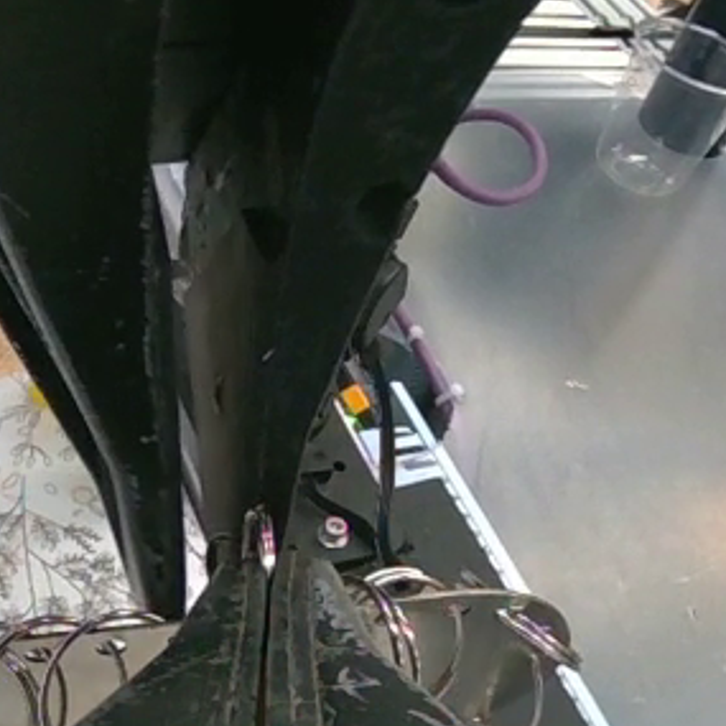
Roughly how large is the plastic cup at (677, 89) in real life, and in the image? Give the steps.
Actual span: about 11.1 cm
Edges: (609, 173), (720, 37)
Span in pixels = sqrt((720 - 609)^2 + (173 - 37)^2) = 176 px
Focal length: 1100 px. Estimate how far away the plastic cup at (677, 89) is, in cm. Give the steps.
Distance = focal length * actual span / span in pixels = 1100 * 11.1 / 176 = 69.4 cm
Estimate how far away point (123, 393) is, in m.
0.137
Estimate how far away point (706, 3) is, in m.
0.735
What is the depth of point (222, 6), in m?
0.123
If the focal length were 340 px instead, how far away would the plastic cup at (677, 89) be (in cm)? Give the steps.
Distance = focal length * actual span / span in pixels = 340 * 11.1 / 176 = 21.4 cm
